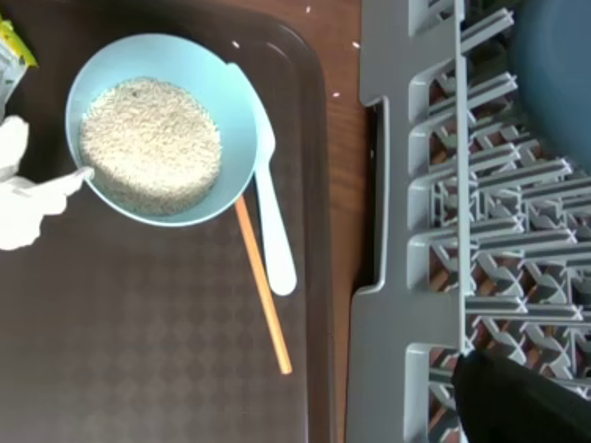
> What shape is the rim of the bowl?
Round
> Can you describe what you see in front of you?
A dark brown tray sits on a wooden surface, holding a light blue bowl of pale grains, a light blue utensil, a thin orange-brown stick and a crumpled white item. To the right is a grey plastic rack with a slatted base and a blue rounded object in it. A dark shape covers the bottom right corner.
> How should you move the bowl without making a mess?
Keep it level and move it slowly so the grains inside don't spill.
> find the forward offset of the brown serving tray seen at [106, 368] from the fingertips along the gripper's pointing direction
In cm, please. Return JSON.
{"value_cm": 16.1}
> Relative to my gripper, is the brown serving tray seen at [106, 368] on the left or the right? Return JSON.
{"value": "left"}
